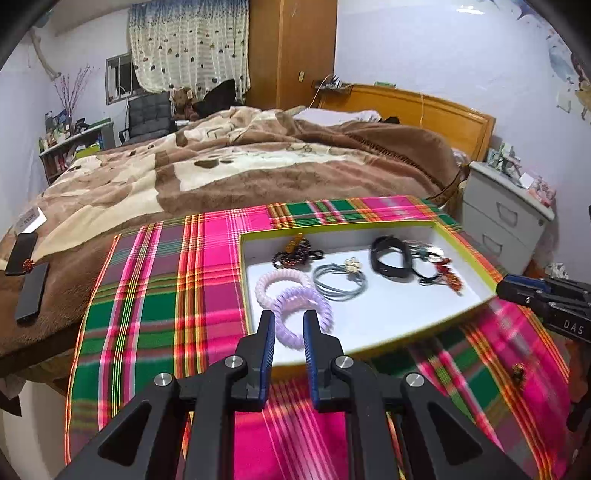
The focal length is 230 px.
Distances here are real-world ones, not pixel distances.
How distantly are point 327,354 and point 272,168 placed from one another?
25.47 inches

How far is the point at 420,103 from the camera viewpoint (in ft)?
3.585

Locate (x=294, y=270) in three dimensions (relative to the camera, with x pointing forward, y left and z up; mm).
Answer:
(236, 1, -31)

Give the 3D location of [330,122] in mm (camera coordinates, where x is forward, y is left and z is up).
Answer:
(1348, -225, 763)

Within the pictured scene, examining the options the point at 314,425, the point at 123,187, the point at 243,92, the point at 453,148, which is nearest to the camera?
the point at 314,425

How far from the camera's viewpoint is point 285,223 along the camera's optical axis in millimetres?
326

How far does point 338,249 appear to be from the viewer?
281mm

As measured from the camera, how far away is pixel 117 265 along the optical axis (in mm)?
231

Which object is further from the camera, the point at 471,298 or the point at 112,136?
the point at 112,136

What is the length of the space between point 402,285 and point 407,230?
97mm

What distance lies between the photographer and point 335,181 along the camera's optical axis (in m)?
0.628

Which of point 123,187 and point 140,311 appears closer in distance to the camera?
point 140,311

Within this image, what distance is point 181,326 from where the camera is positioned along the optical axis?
18.0 centimetres

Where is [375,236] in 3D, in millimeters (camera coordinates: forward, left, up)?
(290, -104, 5)

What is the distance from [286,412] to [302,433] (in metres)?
0.020

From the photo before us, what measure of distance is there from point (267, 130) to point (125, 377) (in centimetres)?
117.0

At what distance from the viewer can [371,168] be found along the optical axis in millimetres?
780

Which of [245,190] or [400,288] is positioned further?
[245,190]

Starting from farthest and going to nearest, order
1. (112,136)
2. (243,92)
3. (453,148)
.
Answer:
(243,92)
(112,136)
(453,148)

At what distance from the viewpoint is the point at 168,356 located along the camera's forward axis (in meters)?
0.153

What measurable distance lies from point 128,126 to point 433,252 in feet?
8.590

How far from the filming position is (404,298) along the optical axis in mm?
221

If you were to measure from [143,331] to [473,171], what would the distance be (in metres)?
1.032
